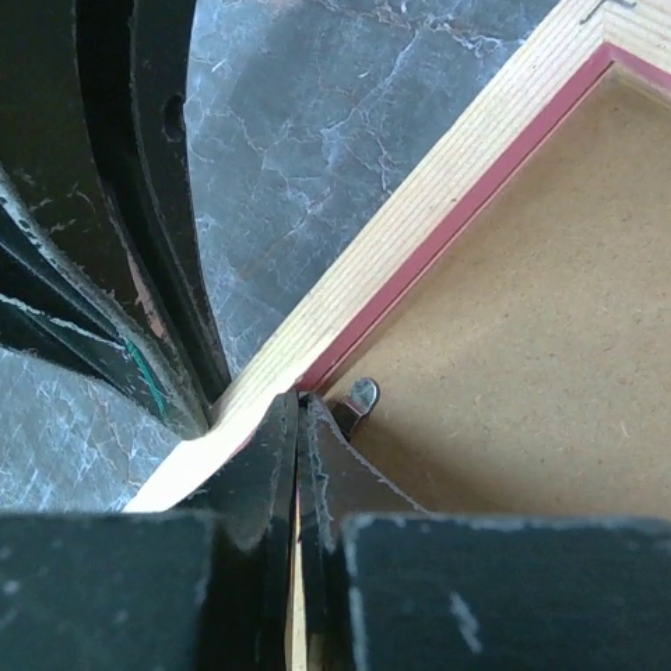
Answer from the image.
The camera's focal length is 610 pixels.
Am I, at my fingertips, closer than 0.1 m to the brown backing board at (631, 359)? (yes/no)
Yes
